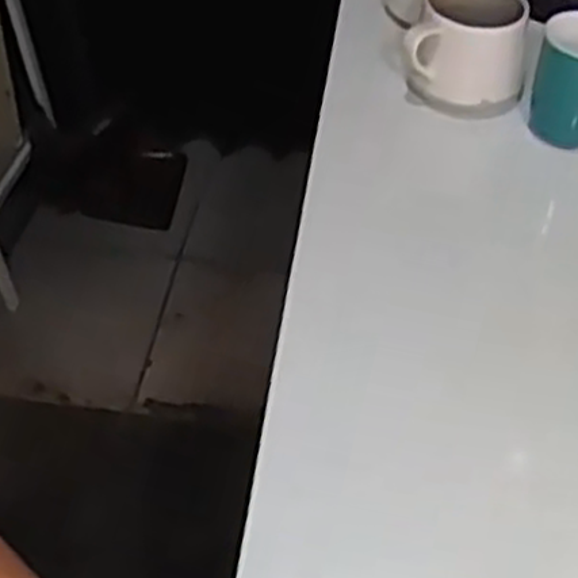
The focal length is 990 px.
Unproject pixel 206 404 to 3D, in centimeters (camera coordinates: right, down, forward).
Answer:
(-14.1, 19.8, 171.0)

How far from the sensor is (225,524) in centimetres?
151.0

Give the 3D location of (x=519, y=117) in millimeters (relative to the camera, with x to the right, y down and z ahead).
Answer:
(179, -134, 763)

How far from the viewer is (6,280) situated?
1.920 metres

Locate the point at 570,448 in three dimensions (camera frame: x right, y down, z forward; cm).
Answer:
(27.0, 15.3, 92.7)

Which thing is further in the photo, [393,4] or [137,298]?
[137,298]

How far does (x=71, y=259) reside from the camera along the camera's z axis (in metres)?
2.097

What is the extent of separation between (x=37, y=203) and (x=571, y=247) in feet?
4.938

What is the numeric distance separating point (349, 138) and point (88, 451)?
100.0 centimetres

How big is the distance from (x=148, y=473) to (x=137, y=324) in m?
0.469

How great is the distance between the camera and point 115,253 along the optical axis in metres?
2.089

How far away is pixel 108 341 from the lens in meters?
1.979

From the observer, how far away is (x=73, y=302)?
6.669 ft

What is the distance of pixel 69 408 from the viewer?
1.710 m

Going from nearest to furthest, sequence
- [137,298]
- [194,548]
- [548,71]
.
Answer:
[548,71]
[194,548]
[137,298]

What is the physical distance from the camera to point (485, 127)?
30.14 inches

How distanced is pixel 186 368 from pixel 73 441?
0.276 m

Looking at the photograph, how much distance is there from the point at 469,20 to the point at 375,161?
12.8 centimetres

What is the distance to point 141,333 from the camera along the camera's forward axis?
1.987 m

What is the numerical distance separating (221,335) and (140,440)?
30.7 centimetres

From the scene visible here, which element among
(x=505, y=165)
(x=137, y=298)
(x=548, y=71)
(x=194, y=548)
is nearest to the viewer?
(x=548, y=71)

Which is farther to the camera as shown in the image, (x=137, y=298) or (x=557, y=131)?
(x=137, y=298)

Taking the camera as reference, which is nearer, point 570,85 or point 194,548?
point 570,85
